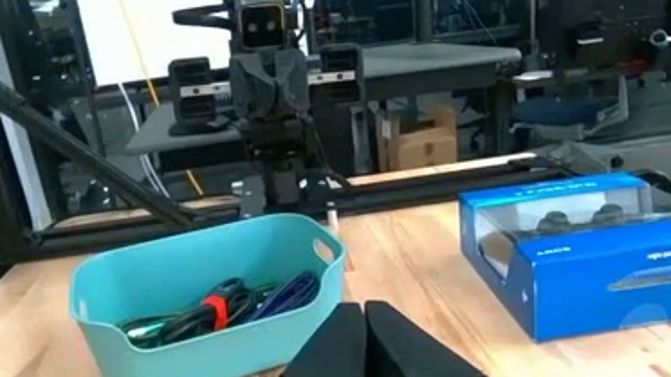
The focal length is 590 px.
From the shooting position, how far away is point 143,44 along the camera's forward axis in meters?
3.005

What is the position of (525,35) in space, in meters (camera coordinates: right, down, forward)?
(1.154, -0.929, 3.640)

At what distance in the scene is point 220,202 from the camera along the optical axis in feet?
2.851

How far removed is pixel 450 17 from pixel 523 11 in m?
0.444

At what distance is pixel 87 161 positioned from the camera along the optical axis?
2.306ft

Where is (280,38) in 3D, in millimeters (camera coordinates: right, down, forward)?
(-56, -150, 594)

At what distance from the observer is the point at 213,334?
1.286 feet

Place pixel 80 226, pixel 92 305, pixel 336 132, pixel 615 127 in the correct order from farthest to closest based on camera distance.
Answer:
pixel 615 127 > pixel 336 132 > pixel 80 226 > pixel 92 305

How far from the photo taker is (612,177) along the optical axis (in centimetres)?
57.0

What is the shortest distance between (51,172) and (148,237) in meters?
3.192

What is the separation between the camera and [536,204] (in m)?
0.545

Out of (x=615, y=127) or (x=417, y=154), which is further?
(x=615, y=127)

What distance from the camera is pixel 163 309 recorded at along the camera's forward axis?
1.659 feet

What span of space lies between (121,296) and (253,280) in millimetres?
116

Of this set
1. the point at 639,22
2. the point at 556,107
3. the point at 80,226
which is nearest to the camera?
the point at 80,226

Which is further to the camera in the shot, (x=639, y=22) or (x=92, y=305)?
(x=639, y=22)

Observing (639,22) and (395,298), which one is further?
(639,22)

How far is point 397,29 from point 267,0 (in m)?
3.067

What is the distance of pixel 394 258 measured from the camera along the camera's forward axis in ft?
1.990

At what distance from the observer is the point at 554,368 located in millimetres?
398

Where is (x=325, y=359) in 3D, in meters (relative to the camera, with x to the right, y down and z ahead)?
(-0.001, 0.023, 0.077)

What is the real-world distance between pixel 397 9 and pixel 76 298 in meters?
3.315

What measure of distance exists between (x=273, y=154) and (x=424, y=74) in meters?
0.479
